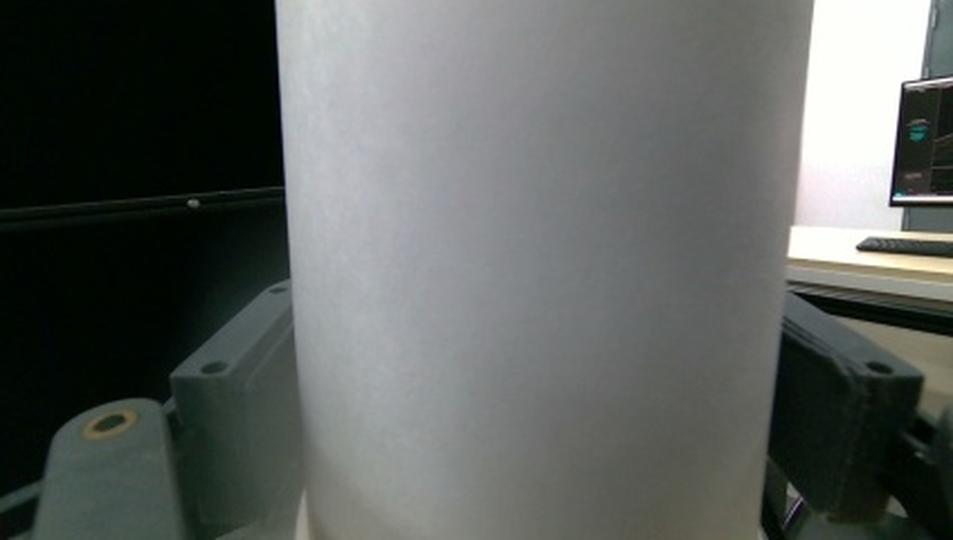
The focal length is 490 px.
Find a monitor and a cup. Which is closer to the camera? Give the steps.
Monitor: at (922, 140), depth ≈ 136.1 cm
Cup: at (540, 271), depth ≈ 5.1 cm
Compare the depths: 5.1 < 136.1
Answer: cup
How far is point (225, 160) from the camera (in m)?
1.077
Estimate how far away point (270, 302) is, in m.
0.085
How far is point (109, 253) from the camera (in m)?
0.974
